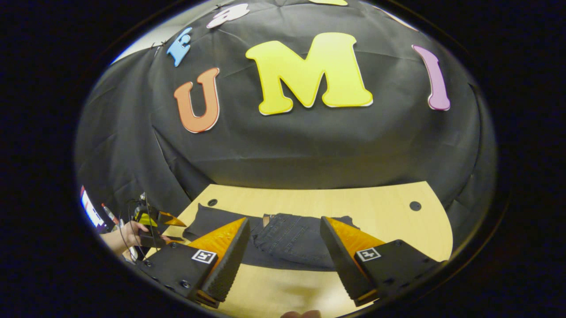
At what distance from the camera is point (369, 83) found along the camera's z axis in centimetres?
30.6

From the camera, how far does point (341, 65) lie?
1.001 ft

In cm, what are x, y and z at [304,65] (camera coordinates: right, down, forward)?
(7.2, -35.8, 34.4)

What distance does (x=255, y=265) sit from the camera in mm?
295

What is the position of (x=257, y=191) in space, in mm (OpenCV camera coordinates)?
(-117, 151, 655)

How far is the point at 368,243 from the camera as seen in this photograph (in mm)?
79

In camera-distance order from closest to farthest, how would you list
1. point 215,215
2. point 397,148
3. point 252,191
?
point 397,148, point 215,215, point 252,191

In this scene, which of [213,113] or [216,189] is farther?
[216,189]

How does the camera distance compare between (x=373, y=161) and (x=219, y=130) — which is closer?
(x=373, y=161)

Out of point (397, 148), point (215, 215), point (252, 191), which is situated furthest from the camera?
point (252, 191)

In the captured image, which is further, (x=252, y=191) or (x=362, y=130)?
(x=252, y=191)

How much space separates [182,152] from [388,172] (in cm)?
106.6

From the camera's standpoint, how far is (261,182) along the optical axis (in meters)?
0.651

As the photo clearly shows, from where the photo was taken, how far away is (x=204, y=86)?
48.3 centimetres

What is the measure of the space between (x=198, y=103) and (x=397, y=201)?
987 mm

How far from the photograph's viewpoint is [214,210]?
546mm

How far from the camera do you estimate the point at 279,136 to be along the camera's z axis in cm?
50.7

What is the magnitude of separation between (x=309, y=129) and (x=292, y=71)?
23.4 centimetres

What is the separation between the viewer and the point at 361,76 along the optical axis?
303mm

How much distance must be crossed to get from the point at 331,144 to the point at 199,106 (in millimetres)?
617

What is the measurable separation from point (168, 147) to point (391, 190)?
1.250m

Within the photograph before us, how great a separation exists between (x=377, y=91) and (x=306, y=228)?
1.727 ft

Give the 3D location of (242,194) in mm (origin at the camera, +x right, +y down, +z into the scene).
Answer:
(-191, 169, 654)
